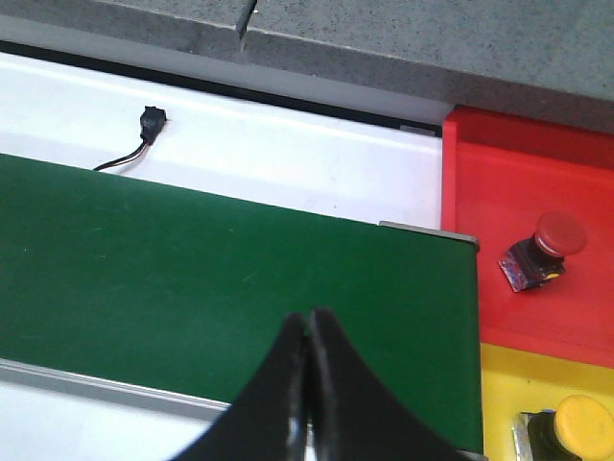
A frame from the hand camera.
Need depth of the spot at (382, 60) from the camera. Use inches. roughly 17.4 inches
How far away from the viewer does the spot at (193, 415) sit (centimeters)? roughly 34.3 centimeters
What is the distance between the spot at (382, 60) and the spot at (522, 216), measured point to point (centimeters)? roughly 20.5 centimeters
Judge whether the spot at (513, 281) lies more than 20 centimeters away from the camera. yes
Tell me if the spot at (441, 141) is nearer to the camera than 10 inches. no
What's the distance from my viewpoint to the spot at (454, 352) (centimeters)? roughly 31.7 centimeters
